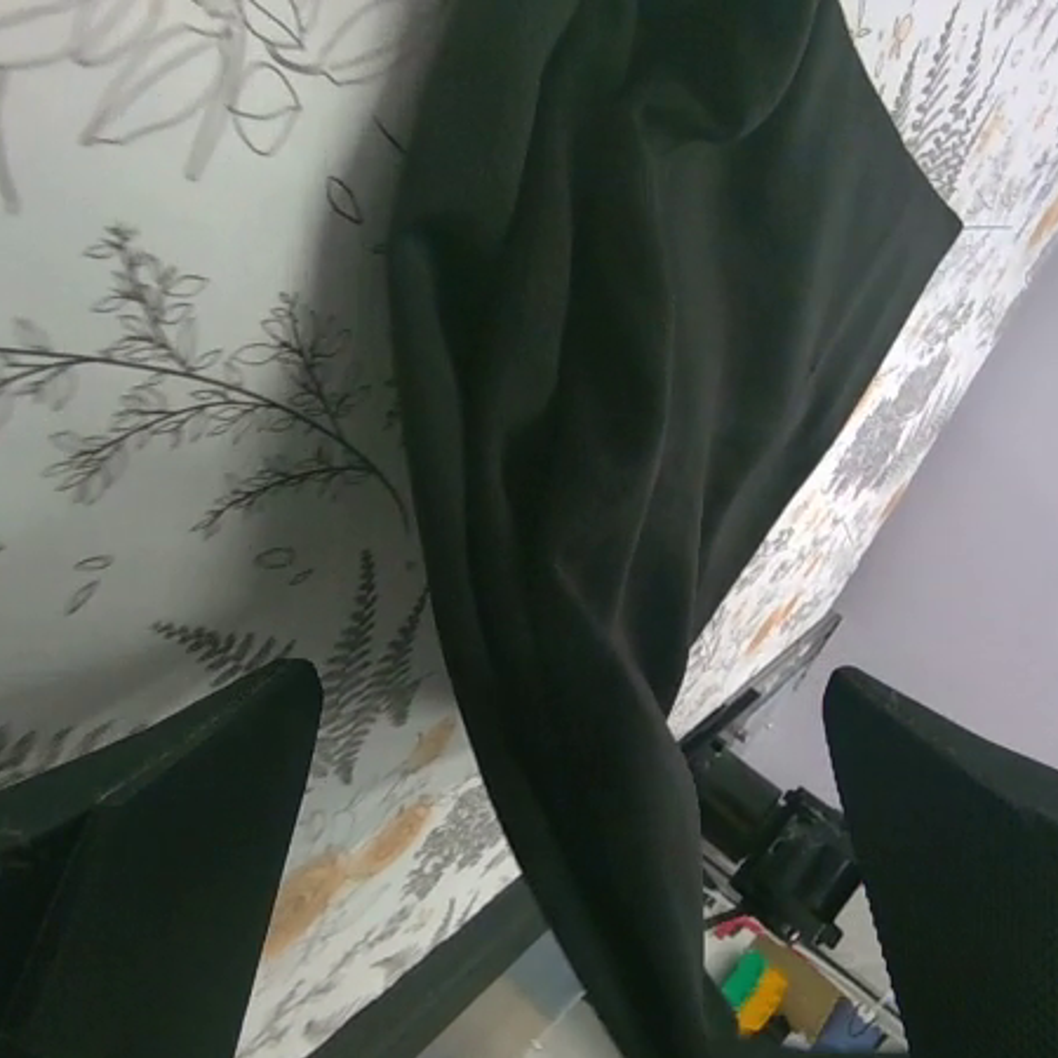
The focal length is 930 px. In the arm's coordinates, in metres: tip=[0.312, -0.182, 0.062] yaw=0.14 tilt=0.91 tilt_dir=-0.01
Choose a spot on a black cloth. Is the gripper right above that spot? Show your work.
Black cloth: pixel (774, 224)
Going straight down, the gripper lands at: (563, 684)
Offset right in the picture: about 0.123 m
Offset up in the picture: about 0.000 m
Picture right, in the arm's axes = (cos(yaw), sin(yaw)) = (cos(0.14), sin(0.14)) = (0.990, 0.140)
Picture up, in the arm's axes = (-sin(yaw), cos(yaw)) = (-0.140, 0.990)
Move = offset right * picture right + offset up * picture up = 0.123 * (0.990, 0.140) + 0.000 * (-0.140, 0.990) = (0.122, 0.017) m
Target = tip + move = (0.312, -0.182) + (0.122, 0.017) = (0.434, -0.165) m
Distance to move = sqrt(0.122^2 + 0.017^2) = 0.123 m
Lined up (within 0.02 m)? 0.123 >= 0.02, so no
